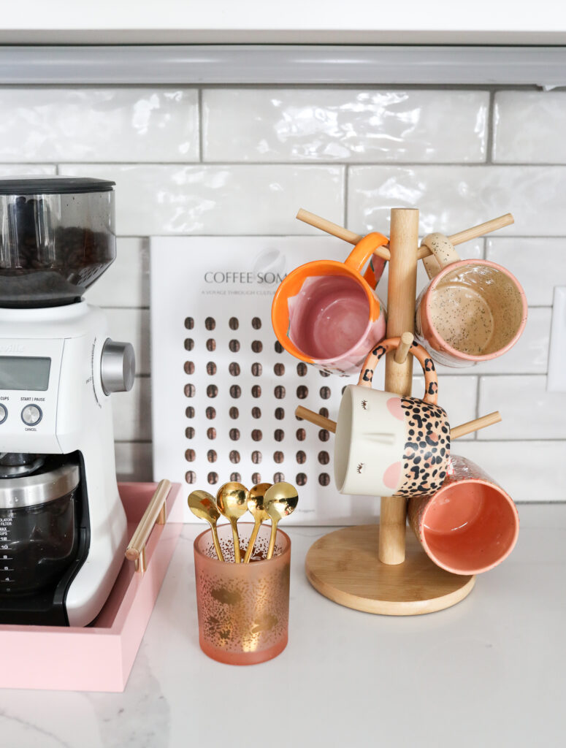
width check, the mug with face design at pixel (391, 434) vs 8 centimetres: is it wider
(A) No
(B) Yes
B
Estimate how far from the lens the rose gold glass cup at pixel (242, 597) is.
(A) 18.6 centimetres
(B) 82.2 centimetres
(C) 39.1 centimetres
B
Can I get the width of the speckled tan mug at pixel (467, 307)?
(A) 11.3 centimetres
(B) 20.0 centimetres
A
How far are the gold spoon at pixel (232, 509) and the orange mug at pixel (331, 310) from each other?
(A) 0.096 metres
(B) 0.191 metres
B
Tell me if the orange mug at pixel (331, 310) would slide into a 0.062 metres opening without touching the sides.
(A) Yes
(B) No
B
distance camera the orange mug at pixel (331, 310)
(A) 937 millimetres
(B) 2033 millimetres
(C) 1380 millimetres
A
